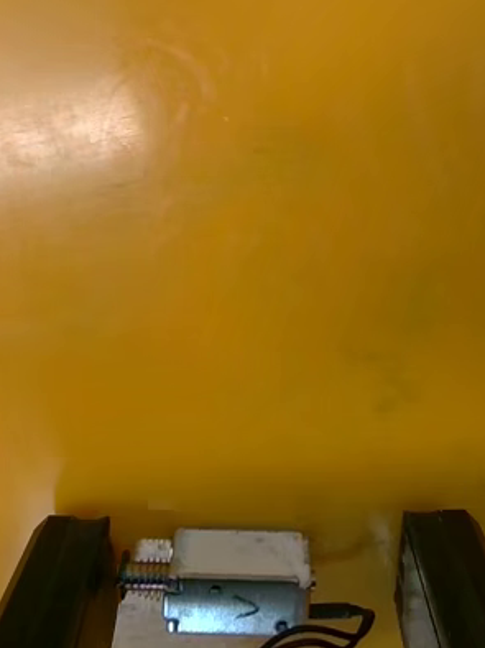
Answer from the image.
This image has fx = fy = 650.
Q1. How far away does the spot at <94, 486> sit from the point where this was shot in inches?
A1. 4.2 inches.

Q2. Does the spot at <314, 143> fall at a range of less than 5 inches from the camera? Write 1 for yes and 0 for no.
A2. 1

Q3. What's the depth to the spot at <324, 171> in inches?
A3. 3.5 inches.

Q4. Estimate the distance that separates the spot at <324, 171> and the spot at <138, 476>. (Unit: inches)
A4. 2.2 inches.

